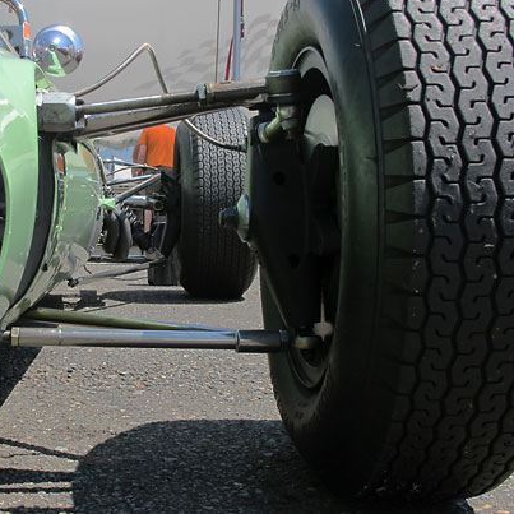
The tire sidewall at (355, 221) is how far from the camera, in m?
1.22 metres.
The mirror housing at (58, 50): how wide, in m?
0.09 metres.
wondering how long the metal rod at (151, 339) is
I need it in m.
0.32 metres.
